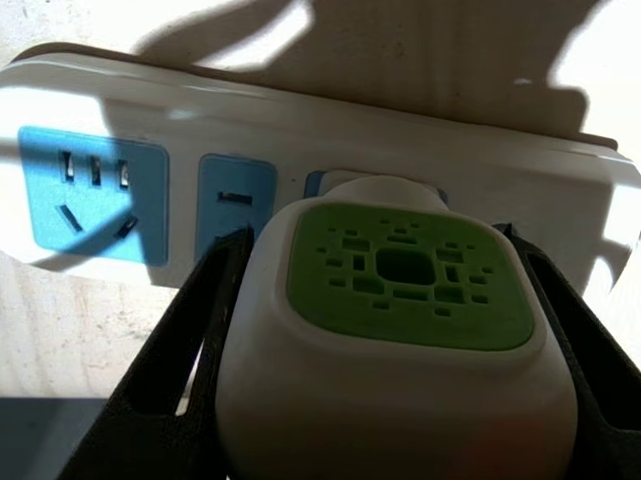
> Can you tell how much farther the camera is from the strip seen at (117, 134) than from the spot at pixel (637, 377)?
Something like 43 millimeters.
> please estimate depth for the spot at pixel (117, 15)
136 millimeters, roughly.
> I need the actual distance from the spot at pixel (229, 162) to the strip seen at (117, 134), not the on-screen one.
It comes to 26 millimeters.
